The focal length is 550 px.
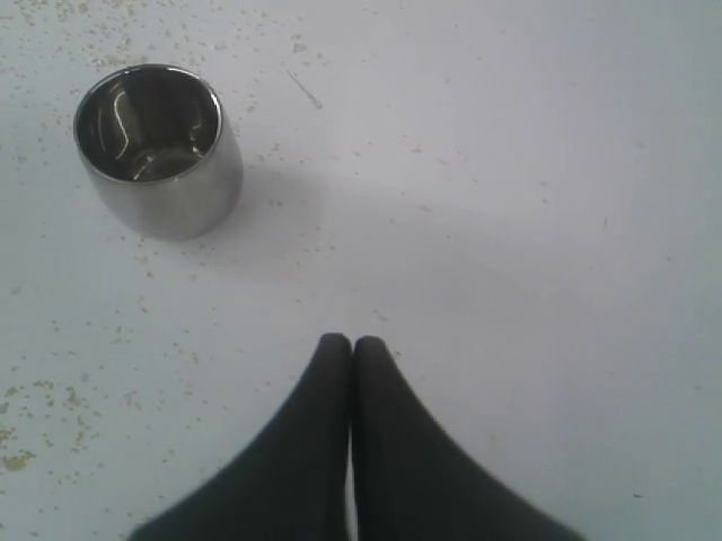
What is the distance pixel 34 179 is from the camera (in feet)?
1.12

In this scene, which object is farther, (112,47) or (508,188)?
(112,47)

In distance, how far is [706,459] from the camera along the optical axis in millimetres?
298

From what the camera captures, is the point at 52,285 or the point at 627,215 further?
the point at 627,215

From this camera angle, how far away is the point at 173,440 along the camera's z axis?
28.6cm

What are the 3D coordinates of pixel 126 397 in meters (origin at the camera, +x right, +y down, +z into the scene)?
(-0.122, 0.078, 0.293)

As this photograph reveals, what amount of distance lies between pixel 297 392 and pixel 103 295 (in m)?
0.26

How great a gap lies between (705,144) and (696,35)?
0.10m

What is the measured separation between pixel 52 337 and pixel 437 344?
211 millimetres

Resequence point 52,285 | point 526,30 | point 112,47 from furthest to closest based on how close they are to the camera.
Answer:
point 526,30, point 112,47, point 52,285

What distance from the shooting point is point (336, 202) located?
13.84 inches

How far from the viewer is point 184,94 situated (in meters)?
0.30

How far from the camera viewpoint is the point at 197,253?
1.084 ft

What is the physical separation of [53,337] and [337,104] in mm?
226

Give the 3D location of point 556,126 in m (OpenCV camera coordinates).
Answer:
(0.136, -0.084, 0.388)

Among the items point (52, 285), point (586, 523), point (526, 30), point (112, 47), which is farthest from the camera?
point (526, 30)

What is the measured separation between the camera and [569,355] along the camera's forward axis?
0.32m

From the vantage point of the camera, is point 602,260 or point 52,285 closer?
point 52,285

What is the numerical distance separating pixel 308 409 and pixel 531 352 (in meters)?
0.25

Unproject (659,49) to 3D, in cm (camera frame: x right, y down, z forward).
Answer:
(22.6, -15.0, 42.4)

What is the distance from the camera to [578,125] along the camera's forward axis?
1.275ft

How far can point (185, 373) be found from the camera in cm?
30.0

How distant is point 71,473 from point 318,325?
14.2 centimetres
